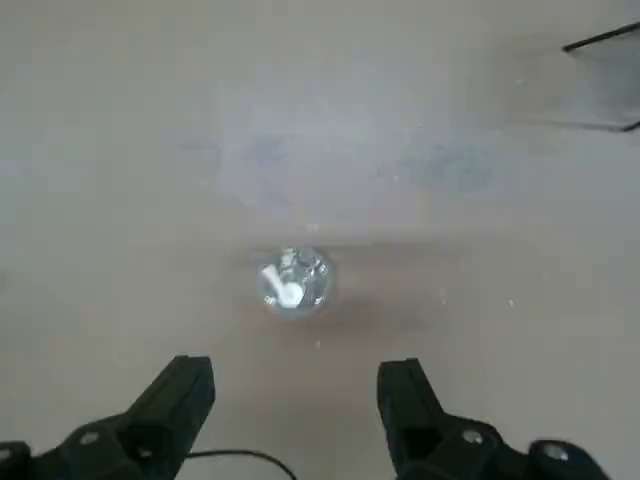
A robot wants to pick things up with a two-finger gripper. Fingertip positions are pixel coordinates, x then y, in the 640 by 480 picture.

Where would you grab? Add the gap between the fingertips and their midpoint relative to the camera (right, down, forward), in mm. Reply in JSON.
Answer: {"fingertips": [[270, 307], [296, 261]], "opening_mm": 62, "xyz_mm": [-45, 46, 437]}

